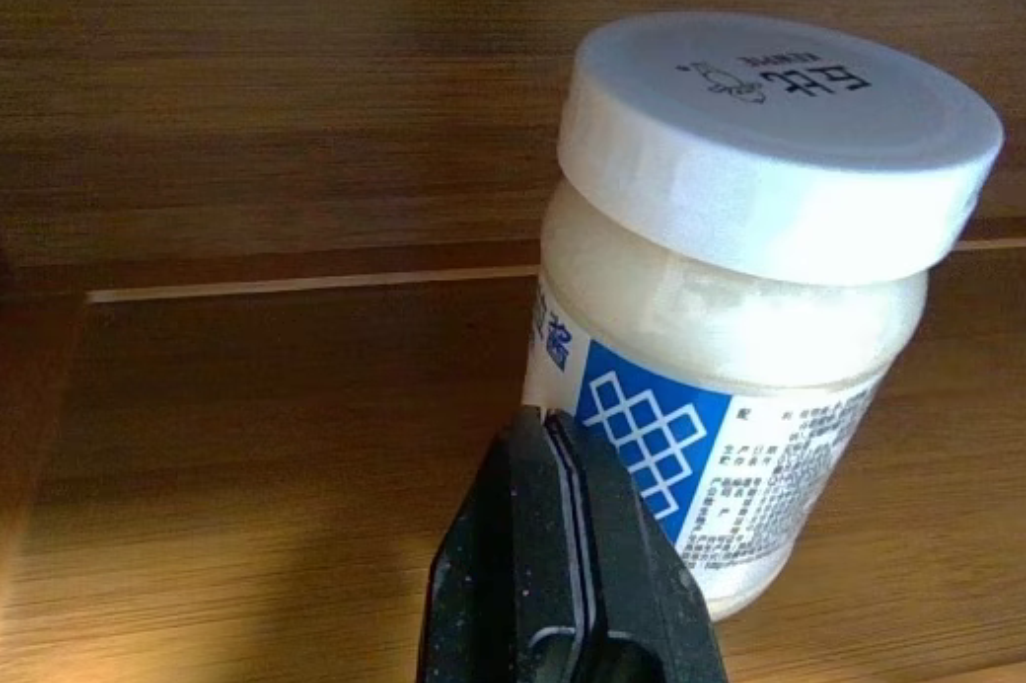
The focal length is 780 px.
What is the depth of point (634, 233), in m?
0.11
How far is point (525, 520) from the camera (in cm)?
8.1
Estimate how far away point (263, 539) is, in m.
0.17
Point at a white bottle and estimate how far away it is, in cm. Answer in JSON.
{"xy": [772, 176], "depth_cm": 9.0}
